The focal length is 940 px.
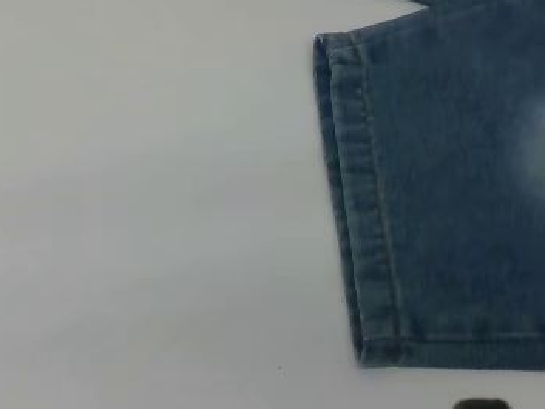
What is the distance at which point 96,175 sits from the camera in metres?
0.422

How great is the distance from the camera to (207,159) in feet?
1.389

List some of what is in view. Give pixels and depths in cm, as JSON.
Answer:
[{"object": "leg hems", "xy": [355, 243], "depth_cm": 40.8}]

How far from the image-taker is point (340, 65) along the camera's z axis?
0.437 meters

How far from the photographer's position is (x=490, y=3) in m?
0.442

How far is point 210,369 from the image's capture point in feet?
1.275

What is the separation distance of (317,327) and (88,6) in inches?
7.29

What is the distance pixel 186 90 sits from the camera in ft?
1.430

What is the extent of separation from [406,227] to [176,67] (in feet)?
0.422

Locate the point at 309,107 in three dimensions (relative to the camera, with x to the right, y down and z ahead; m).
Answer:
(0.017, -0.044, 0.431)

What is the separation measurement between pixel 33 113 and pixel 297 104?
11.7cm

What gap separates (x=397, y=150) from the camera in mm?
422

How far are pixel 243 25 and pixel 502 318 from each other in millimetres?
180

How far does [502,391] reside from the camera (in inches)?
15.07

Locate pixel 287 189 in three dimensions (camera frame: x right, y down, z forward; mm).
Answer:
(7, -7, 417)
